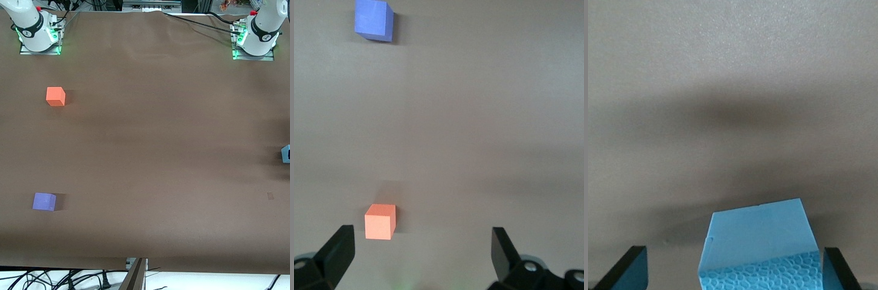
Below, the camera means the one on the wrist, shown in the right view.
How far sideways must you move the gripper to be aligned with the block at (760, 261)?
13 mm to the right
